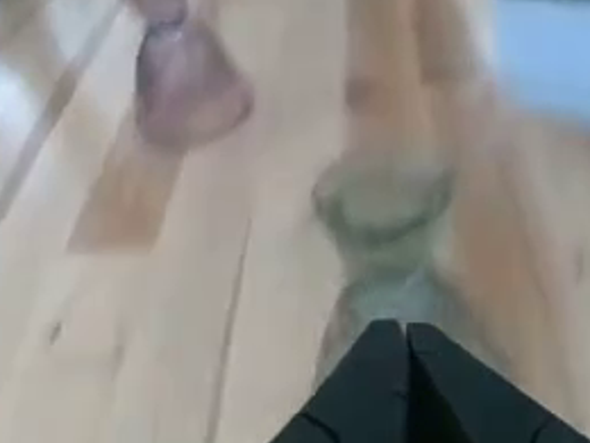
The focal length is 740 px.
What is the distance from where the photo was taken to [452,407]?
0.242ft

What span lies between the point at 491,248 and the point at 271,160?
12.6cm

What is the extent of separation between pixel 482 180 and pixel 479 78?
0.292ft

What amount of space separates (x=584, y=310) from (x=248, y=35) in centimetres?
30.0

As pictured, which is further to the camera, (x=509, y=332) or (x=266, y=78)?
(x=266, y=78)

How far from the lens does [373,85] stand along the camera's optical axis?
40.5 cm

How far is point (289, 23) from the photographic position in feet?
1.590

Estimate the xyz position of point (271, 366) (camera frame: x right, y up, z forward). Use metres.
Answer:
(-0.008, -0.052, 0.267)

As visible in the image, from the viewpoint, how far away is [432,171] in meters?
0.336

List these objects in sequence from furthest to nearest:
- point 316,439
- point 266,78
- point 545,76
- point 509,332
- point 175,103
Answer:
point 266,78 → point 175,103 → point 545,76 → point 509,332 → point 316,439

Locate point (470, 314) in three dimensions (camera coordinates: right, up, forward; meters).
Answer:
(0.065, -0.034, 0.268)

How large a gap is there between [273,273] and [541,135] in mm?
144

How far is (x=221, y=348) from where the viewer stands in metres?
0.279

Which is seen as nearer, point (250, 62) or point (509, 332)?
point (509, 332)

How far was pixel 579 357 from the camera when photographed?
0.244m

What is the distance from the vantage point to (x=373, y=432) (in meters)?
0.070

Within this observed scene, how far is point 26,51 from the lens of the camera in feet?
1.719

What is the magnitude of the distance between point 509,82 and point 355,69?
102 millimetres

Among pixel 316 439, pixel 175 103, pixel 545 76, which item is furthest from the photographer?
pixel 175 103

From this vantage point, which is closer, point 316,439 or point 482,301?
point 316,439

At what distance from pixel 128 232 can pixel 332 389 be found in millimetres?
277

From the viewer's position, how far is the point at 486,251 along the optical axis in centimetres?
29.1

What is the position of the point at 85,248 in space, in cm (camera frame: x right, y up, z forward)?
(-9.5, -1.2, 34.1)
